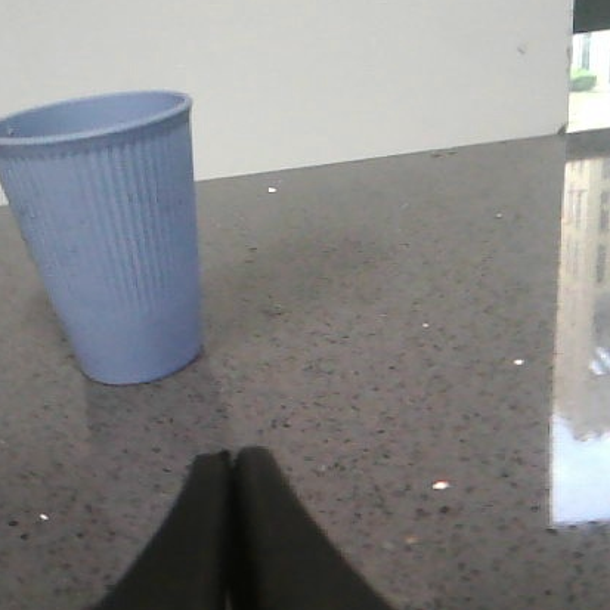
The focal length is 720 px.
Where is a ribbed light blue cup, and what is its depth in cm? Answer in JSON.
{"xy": [93, 169], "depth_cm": 25.2}
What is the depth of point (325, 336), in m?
0.32
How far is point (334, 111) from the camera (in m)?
0.55
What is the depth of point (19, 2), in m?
0.52
